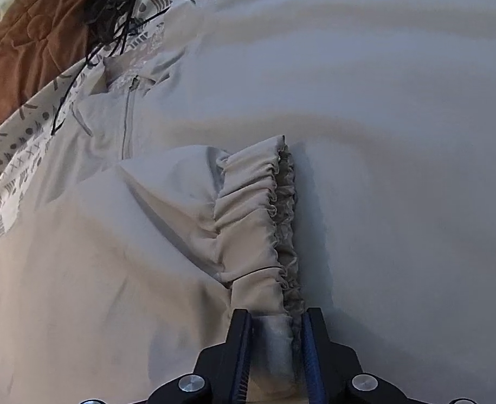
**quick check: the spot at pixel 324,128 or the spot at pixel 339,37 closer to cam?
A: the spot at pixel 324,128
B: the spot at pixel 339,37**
A

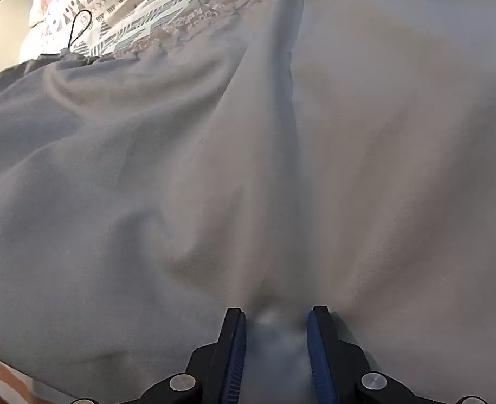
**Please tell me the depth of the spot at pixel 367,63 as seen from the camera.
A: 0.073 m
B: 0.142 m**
B

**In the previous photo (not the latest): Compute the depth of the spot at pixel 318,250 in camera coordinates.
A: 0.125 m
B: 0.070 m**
A

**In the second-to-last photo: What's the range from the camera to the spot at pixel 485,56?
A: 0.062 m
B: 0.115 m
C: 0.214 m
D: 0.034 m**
B

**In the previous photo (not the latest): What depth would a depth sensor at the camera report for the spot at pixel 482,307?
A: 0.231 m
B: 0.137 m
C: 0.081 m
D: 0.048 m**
C

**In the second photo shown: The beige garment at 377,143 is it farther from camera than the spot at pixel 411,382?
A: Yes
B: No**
A

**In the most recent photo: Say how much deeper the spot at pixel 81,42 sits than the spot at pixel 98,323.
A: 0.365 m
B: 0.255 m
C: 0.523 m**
C

